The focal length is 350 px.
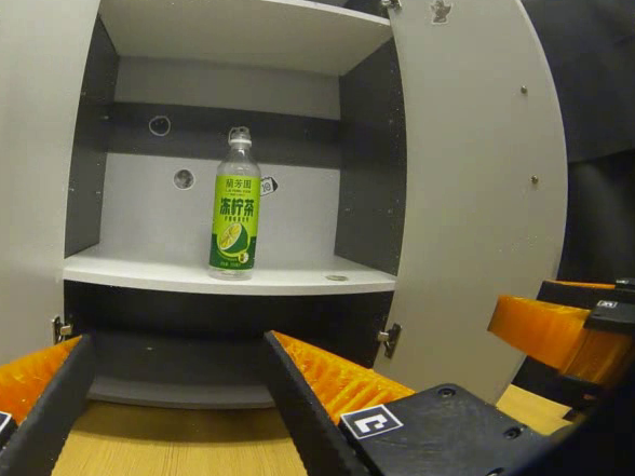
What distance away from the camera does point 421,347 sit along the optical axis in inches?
16.30

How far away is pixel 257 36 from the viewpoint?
0.49 meters

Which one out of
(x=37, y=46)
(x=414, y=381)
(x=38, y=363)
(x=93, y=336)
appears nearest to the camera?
(x=38, y=363)

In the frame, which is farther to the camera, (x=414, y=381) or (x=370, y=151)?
(x=370, y=151)

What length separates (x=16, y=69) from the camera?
0.501 feet

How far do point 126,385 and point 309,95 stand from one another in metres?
0.68

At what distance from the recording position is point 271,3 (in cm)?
39.4

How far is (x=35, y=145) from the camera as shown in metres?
0.21

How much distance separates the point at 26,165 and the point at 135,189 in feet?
1.25

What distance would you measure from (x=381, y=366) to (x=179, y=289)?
1.057 feet

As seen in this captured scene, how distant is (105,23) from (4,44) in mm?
367

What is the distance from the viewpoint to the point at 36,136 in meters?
0.21

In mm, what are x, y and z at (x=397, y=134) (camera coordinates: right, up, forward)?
(133, 168, 502)

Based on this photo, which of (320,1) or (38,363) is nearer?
(38,363)

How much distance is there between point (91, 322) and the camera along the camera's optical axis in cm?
49.6

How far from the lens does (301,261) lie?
25.82 inches

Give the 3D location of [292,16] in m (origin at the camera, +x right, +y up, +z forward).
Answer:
(-0.005, 0.377, 0.434)

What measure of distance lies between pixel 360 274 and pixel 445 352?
0.20m

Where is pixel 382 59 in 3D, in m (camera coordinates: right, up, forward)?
(0.139, 0.323, 0.514)

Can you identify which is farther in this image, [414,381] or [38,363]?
[414,381]

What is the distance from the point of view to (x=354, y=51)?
55.1 cm

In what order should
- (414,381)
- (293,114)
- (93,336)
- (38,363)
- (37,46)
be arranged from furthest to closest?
(293,114), (93,336), (414,381), (37,46), (38,363)

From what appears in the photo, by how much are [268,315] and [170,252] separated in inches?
9.82
